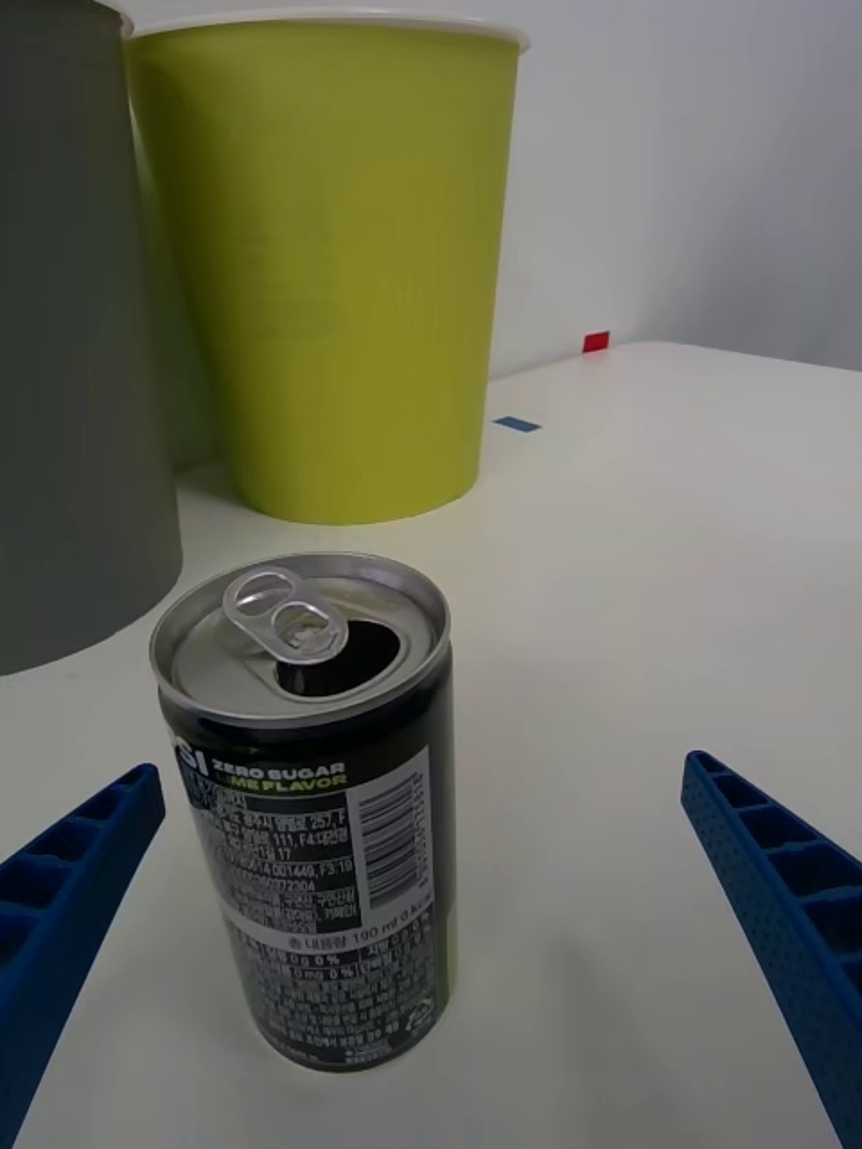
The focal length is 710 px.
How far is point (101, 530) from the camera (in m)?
0.29
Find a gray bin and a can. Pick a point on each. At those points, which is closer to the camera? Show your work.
Gray bin: at (88, 505), depth ≈ 28.6 cm
Can: at (313, 740), depth ≈ 10.4 cm
Depths: 10.4 < 28.6
Closer to the camera: can
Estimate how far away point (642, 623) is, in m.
0.30
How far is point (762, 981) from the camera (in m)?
0.17
